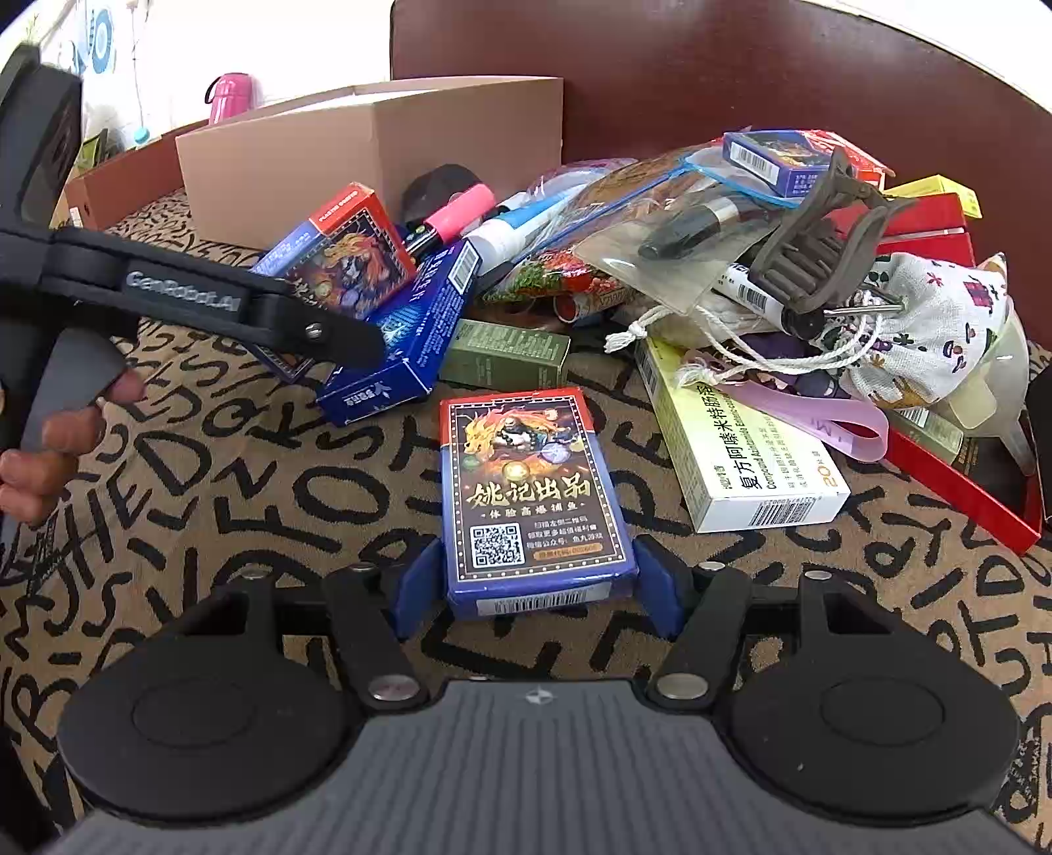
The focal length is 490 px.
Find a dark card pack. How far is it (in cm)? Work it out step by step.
Pixel: (526, 499)
Endpoints: (444, 511), (612, 488)
Size in pixels = sqrt((612 - 444)**2 + (511 - 488)**2) = 170 px
Physical size ~ 4.6 cm
Distance = focal length * physical size / size in pixels = 490 * 4.6 / 170 = 13.3 cm
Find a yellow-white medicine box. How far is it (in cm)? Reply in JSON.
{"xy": [736, 448], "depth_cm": 18.3}
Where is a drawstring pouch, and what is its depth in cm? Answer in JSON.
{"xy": [933, 323], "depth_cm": 15.1}
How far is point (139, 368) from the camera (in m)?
0.24
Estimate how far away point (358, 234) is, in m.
0.20
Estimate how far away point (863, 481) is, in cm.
19.3
